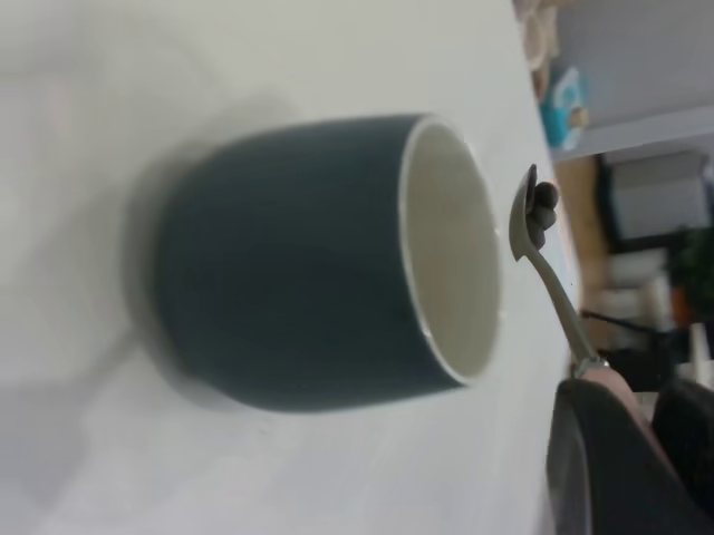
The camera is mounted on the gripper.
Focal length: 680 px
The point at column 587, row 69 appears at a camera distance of 145.6 cm.
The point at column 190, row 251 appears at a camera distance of 20.2 cm.
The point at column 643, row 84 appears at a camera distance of 144.3 cm.
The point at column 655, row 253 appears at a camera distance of 550.7 cm.
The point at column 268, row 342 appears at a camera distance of 19.2 cm.
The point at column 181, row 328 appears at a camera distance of 20.8 cm.
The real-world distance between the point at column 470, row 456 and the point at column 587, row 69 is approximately 123.5 cm.
